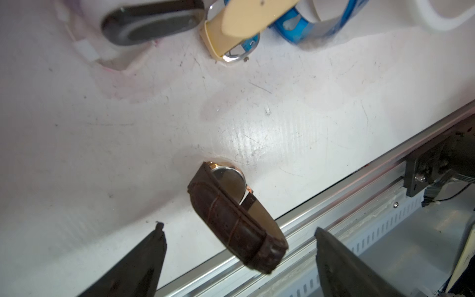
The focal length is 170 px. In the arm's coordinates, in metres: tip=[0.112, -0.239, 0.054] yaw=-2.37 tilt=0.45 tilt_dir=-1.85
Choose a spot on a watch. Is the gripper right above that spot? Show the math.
Watch: pixel (231, 208)
Going straight down, the gripper lands at: (238, 240)
Gap right in the image ≈ -0.004 m
Gap up in the image ≈ 0.020 m
Image right, in the arm's axes = (cos(yaw), sin(yaw)) = (cos(-2.37), sin(-2.37)) = (-0.717, -0.697)
Image up, in the arm's axes = (-sin(yaw), cos(yaw)) = (0.697, -0.717)
Move = gap right × image right + gap up × image up = -0.004 × (-0.717, -0.697) + 0.020 × (0.697, -0.717) = (0.017, -0.012) m
Target = tip + move = (0.112, -0.239) + (0.017, -0.012) = (0.129, -0.251) m
Length of the move = √(0.017² + (-0.012)²) = 0.021 m
Lined up (within 0.02 m)? 0.021 ≥ 0.02, so no
